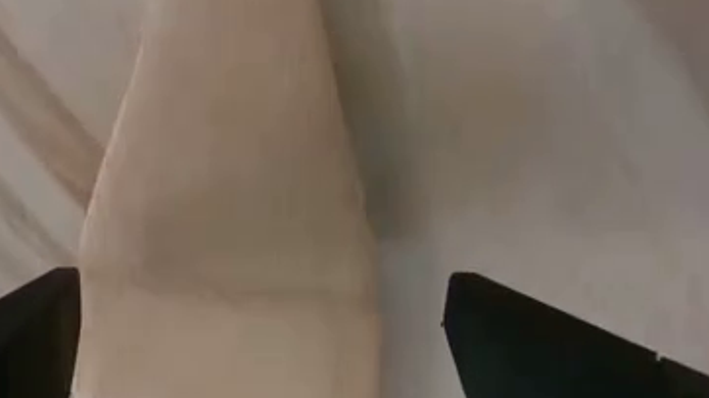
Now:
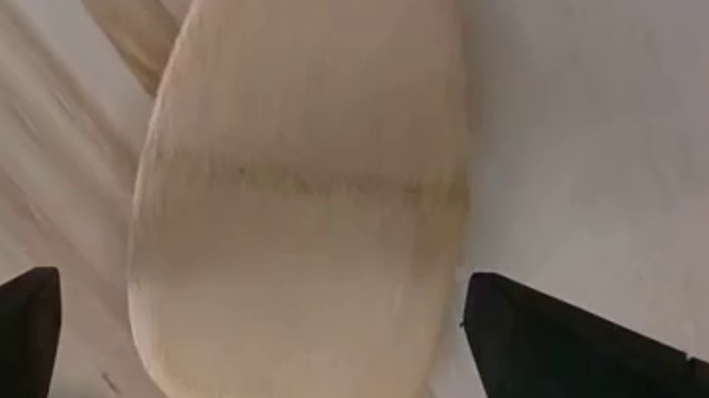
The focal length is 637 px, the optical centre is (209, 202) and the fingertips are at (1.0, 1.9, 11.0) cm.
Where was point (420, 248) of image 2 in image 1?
[340, 349]
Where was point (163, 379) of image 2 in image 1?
out of view
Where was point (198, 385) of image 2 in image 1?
out of view
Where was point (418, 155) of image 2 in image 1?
[328, 267]
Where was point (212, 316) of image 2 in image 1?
out of view
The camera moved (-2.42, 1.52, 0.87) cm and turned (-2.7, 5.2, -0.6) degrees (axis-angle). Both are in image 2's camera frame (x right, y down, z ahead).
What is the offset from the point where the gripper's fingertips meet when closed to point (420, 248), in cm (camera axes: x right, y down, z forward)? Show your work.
Same point in image 1: (340, 349)
Lens distortion: small
With the camera's turn undone = (340, 349) rotated by (2.7, -5.2, 0.6) degrees = (278, 317)
Disparity in x = 278 - 420 = -142 px
Pixels from centre = 278 - 209 = 69 px
Depth = (focal length · move right - pixels from centre · move ahead) / disparity = (637 · (-2.42) - 69 · 0.87) / (-142) = (-1541.54 - 60.03) / (-142) = -1601.57 / (-142) = 11.3 cm
Right of the camera = (x - centre x) · depth / focal length = (420 - 209) · 11.3 / 637 = 3.7 cm
Down from the camera = (y - centre y) · depth / focal length = (248 - 202) · 11.3 / 637 = 0.8 cm
From the fingertips = (right, down, depth) - fingertips = (3.7, 0.8, 11.3) - (1.0, 1.9, 11.0) = (2.7, -1.1, 0.3) cm
Between the fingers? maybe
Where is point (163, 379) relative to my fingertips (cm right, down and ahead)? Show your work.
Same point in image 1: out of view, so can't triangulate
Estimated depth ≈ 12.9 cm
Right of the camera = (x - centre x) · depth / focal length = (163 - 209) · 12.9 / 637 = -0.9 cm
Down from the camera = (y - centre y) · depth / focal length = (379 - 202) · 12.9 / 637 = 3.6 cm
From the fingertips = (right, down, depth) - fingertips = (-0.9, 3.6, 12.9) - (1.0, 1.9, 11.0) = (-1.9, 1.7, 1.9) cm
Between the fingers? no
